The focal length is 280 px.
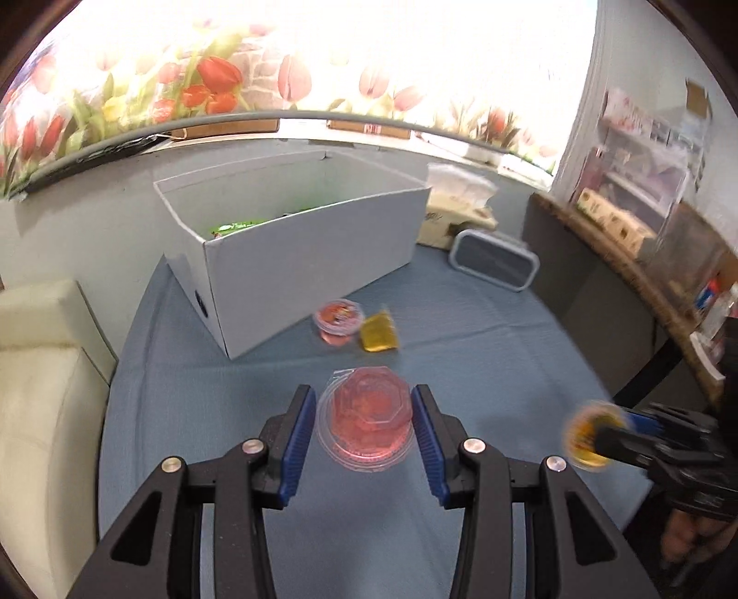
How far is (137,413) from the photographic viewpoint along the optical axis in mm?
175

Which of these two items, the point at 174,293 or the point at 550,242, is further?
the point at 550,242

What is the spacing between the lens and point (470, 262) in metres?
0.409

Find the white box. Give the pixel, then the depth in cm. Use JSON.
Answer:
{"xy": [294, 239], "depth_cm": 21.6}

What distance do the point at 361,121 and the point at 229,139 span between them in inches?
9.81

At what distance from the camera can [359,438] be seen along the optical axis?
0.107 meters

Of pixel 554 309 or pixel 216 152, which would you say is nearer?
pixel 216 152

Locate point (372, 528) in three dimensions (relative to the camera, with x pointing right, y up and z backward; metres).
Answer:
(0.006, -0.145, -0.157)

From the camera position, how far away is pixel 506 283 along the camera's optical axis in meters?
0.406

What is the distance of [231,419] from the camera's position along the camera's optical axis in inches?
7.82

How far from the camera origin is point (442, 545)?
151 mm

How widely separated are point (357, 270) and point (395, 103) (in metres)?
0.382

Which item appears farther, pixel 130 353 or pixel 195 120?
pixel 195 120

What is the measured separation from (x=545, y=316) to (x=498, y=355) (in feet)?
0.524

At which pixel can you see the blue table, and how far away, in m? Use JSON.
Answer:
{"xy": [508, 351], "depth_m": 0.307}

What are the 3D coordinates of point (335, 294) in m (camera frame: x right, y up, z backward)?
(-0.032, 0.027, -0.308)

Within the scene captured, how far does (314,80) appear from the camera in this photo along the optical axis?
1.160ft

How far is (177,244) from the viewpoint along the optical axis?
212 mm

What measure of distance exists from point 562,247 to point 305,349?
3.338 ft
